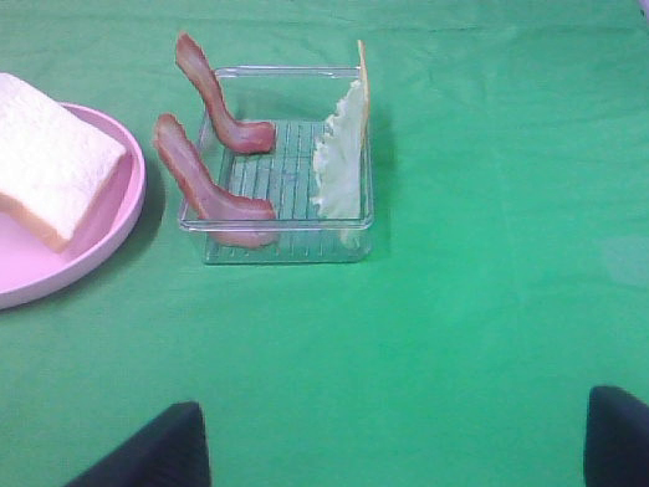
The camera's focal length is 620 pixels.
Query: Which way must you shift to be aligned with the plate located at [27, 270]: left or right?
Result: Left.
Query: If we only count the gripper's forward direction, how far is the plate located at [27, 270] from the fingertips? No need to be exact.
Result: 32 centimetres.
